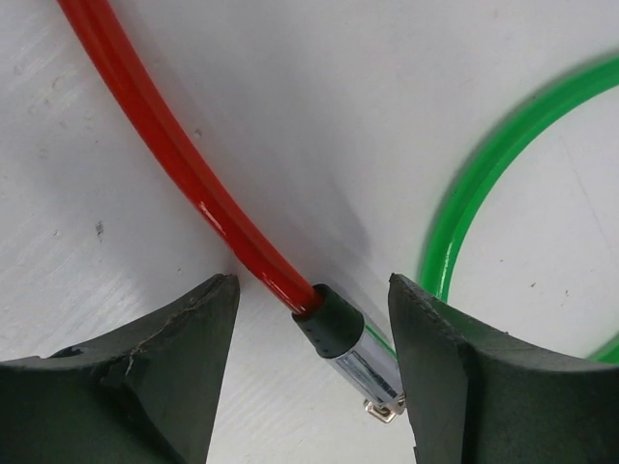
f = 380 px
<question>depth of the surface at <249, 225>
Tell me briefly.</question>
<answer>The depth is 13.7 centimetres.</answer>
<question>Would the surface at <397, 158> be farther from the viewpoint than the surface at <514, 275>? Return a boolean.</question>
<answer>false</answer>
<question>Please tell me the depth of the surface at <284, 241> as seen from the camera. Tell me briefly.</question>
<answer>The camera is 15.3 centimetres from the surface at <284, 241>.</answer>
<question>Which is further into the scene, the surface at <549, 163> or the surface at <504, 51>? Tell me briefly.</question>
<answer>The surface at <549, 163> is further away.</answer>
<question>Depth reading at the surface at <456, 162>? Tell me briefly.</question>
<answer>Depth: 16.5 centimetres.</answer>
